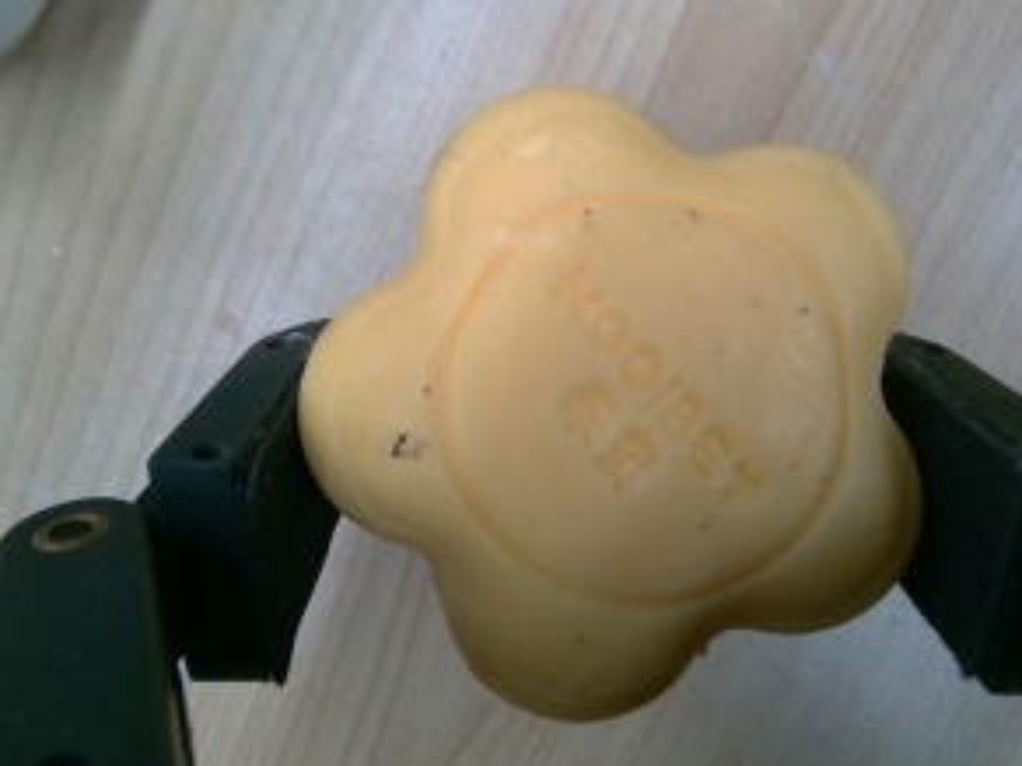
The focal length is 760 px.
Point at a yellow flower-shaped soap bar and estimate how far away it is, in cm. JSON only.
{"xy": [593, 417], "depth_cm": 6.3}
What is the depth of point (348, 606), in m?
0.13
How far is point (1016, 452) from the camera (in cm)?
6.6
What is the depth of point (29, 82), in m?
0.12
